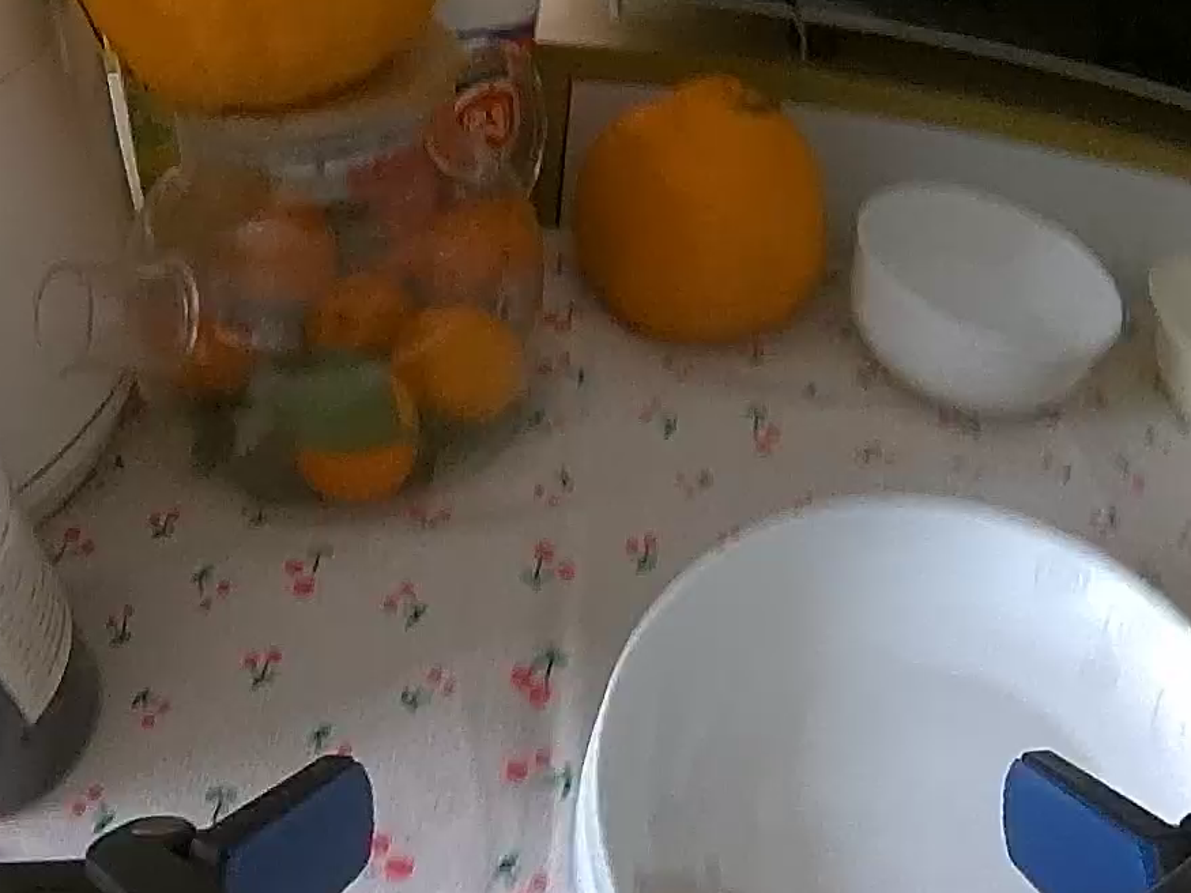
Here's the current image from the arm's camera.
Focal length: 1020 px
[request] Is the 8.3in opening of the gripper too small for the large orange citrus fruit located at [698, 195]? (yes/no)
[reply] no
[request] Is the wide white bowl located at [820, 711] on the right-hand or left-hand side of the cherry-print cloth located at [441, 637] in this picture?
[reply] right
[request] Is the cherry-print cloth located at [441, 637] to the left or right of the large orange citrus fruit located at [698, 195] in the image?
[reply] left
[request] Up or down in the image: which way must the large orange citrus fruit located at [698, 195] move to reach the cherry-print cloth located at [441, 637]?
[reply] down
[request] in the photo, does the large orange citrus fruit located at [698, 195] have to go down or up to get to the wide white bowl located at [820, 711]?
[reply] down
